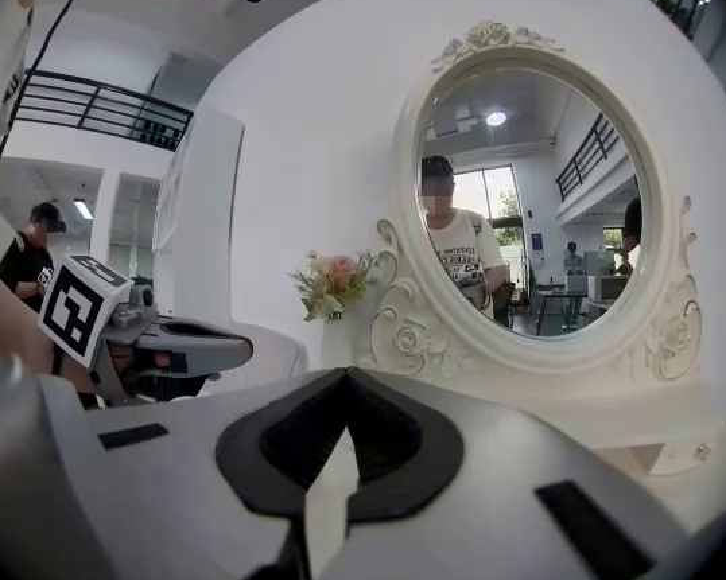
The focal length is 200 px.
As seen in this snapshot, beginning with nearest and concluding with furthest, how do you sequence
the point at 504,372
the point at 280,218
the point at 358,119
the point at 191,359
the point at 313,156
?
the point at 191,359 < the point at 504,372 < the point at 358,119 < the point at 313,156 < the point at 280,218

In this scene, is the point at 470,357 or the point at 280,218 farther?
the point at 280,218

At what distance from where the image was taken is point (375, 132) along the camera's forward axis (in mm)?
404

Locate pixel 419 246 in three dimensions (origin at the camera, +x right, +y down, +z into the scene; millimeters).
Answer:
(102, -76, 354)

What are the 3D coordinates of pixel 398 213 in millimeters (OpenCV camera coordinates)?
(68, -145, 369)

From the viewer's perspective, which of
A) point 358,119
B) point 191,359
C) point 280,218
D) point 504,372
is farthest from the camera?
point 280,218

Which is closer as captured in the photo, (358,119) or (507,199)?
(507,199)

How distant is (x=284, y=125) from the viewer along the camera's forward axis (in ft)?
1.93

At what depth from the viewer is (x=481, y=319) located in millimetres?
315

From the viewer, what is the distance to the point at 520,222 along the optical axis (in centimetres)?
29.8

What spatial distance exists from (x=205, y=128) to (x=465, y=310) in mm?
1242

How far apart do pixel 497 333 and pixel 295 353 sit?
0.51m

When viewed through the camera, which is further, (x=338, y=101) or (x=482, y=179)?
(x=338, y=101)

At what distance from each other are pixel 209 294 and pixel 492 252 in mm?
993

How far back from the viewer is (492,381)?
1.034 feet

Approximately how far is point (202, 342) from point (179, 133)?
4.09 metres

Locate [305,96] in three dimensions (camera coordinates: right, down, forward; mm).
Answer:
(-199, -699, 529)

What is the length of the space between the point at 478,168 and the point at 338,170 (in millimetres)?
330

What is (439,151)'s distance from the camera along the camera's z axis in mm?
341

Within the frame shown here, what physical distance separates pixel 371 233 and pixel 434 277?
6.70 inches

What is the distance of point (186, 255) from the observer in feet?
2.15

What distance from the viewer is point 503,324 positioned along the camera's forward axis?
31.3 centimetres

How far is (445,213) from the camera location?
35.0 cm
